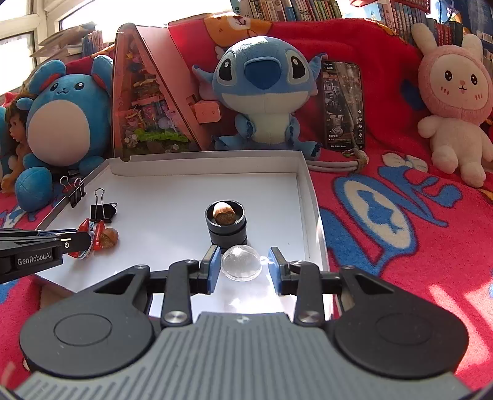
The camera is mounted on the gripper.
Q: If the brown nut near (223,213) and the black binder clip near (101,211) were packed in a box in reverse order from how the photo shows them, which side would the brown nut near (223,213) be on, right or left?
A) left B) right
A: A
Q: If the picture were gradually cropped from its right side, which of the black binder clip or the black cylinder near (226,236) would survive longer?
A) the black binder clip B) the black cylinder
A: A
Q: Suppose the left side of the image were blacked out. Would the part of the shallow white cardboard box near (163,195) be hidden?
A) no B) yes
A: B
